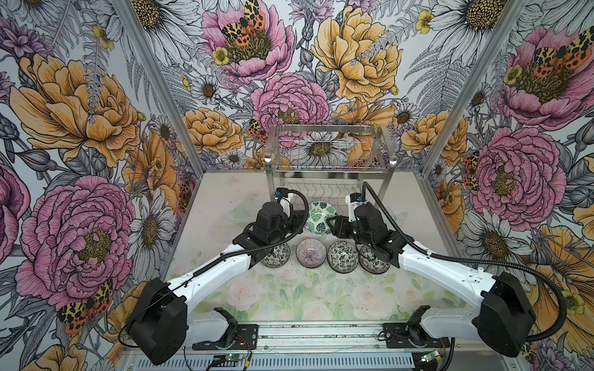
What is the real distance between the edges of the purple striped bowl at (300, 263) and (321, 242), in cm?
11.3
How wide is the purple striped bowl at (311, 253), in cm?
11.7
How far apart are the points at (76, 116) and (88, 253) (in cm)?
34.8
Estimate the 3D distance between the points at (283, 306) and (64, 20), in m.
0.972
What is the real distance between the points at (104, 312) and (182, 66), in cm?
83.5
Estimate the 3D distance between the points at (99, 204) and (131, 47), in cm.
51.3
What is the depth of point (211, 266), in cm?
50.3
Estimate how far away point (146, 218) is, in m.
0.834
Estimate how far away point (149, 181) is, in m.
0.850
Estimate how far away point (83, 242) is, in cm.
59.9
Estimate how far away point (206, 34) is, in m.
0.794
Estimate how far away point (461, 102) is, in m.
0.963
